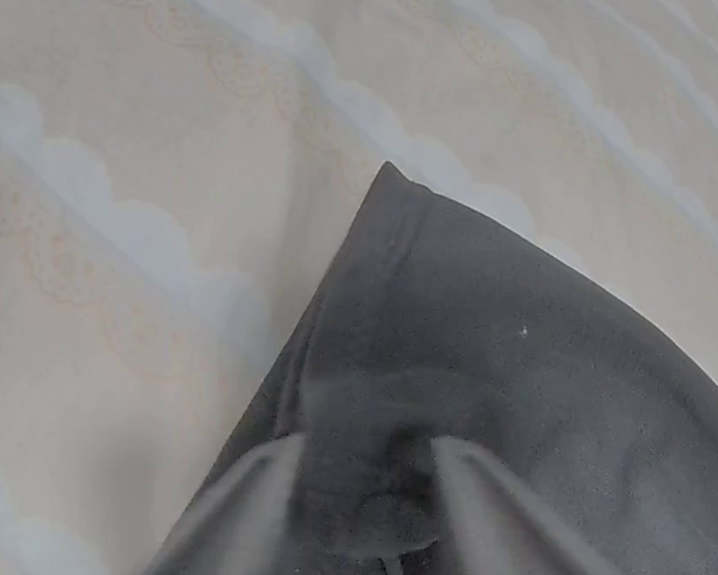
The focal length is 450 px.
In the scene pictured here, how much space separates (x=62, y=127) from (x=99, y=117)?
1.1cm

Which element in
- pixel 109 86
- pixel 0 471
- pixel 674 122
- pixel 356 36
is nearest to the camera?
pixel 0 471

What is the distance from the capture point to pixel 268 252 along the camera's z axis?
0.394 ft

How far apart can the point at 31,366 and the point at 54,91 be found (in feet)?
0.258

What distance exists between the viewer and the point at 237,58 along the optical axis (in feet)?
0.424

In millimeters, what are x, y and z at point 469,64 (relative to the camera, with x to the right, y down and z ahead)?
(42, -84, 156)

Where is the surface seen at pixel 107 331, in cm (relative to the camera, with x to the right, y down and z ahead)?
(-6.2, 1.2, 10.5)

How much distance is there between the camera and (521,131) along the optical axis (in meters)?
0.157

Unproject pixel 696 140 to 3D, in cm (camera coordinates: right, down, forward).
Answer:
(17.7, -7.1, 19.3)

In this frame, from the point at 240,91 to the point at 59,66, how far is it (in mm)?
58

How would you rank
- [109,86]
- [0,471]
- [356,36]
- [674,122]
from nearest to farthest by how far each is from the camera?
[0,471], [109,86], [356,36], [674,122]

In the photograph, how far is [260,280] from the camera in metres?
0.118

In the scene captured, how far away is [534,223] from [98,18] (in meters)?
0.163

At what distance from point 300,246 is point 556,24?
0.164 m

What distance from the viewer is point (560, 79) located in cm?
17.0

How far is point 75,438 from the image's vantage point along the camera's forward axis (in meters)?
0.098

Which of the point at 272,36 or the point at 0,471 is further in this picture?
the point at 272,36

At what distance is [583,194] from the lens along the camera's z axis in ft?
0.524

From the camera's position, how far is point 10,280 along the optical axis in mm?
99

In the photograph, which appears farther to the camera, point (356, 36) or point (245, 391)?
point (356, 36)

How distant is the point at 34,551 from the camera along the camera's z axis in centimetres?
8.9

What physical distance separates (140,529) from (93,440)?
0.024 meters

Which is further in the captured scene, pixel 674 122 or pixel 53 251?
pixel 674 122
